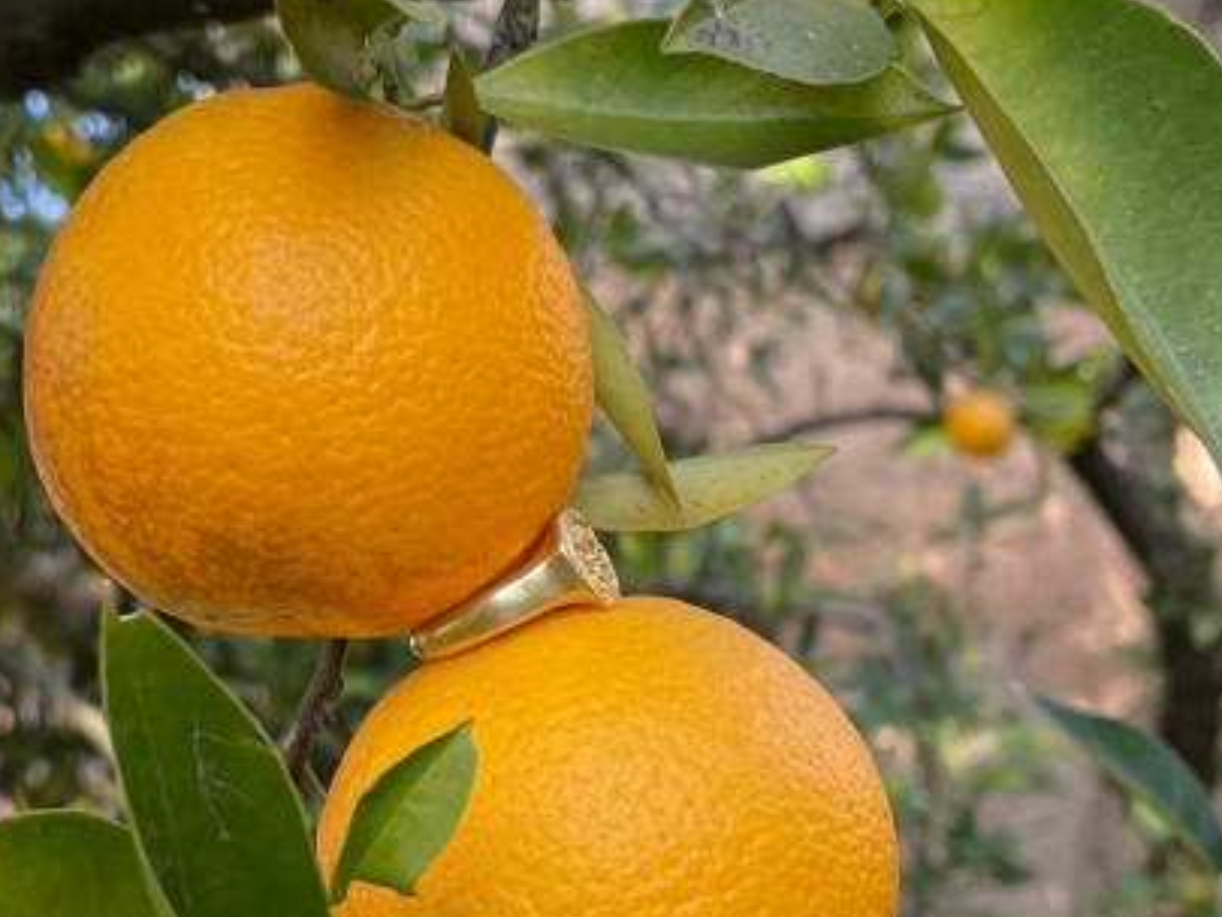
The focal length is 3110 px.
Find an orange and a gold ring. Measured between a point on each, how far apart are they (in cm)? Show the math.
Orange: pixel (647, 815), depth: about 39.4 cm
Gold ring: pixel (529, 589), depth: about 42.2 cm
Difference across the image: about 3.3 cm
Depth difference = 42.2 - 39.4 = 2.8 cm
Distance = sqrt(difference across the image^2 + depth difference^2) = sqrt(3.3^2 + 2.8^2) = 4.3 cm
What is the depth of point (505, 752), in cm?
40.1
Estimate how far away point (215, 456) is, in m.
0.39
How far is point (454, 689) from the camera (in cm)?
41.6
